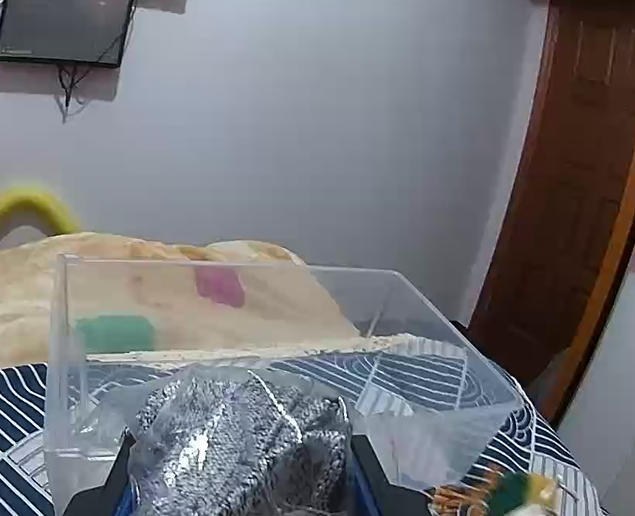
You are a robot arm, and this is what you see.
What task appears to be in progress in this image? A gripper appears to be handling a shiny silver item at a clear plastic container.
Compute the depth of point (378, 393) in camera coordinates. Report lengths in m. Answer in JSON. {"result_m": 0.35}
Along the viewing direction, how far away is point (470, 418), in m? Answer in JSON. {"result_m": 0.24}
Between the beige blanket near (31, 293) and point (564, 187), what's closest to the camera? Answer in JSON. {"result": "beige blanket near (31, 293)"}
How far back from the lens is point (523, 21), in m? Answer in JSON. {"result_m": 2.13}
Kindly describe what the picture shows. A shiny silver item is between dark gripper fingers in front of a clear plastic container on a navy-and-white patterned cloth, with a beige blanket, a pale wall, a wall-mounted screen and a brown door behind.
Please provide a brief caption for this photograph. Silvery item at a clear bin
